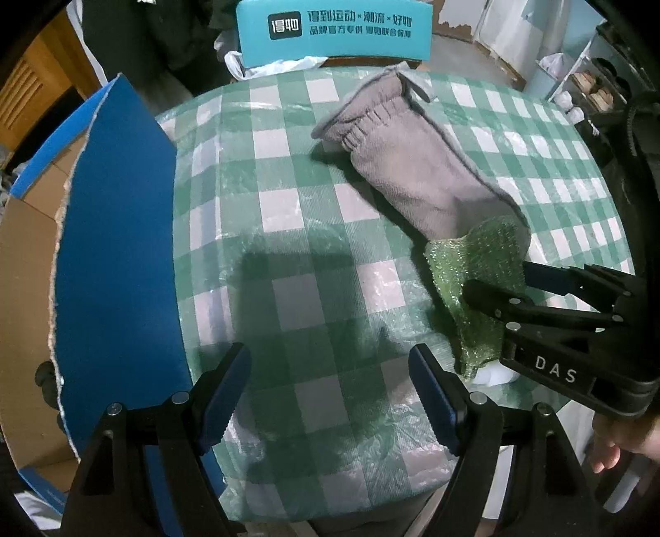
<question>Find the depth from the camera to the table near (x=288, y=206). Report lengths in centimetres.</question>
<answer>18.3</answer>
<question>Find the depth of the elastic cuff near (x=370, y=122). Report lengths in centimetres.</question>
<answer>13.7</answer>
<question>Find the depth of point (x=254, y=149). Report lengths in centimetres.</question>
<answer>19.0</answer>
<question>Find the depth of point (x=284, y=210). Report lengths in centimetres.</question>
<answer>18.2</answer>
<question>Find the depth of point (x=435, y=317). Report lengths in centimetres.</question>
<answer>17.5</answer>
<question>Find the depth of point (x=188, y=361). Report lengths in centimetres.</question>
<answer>15.4</answer>
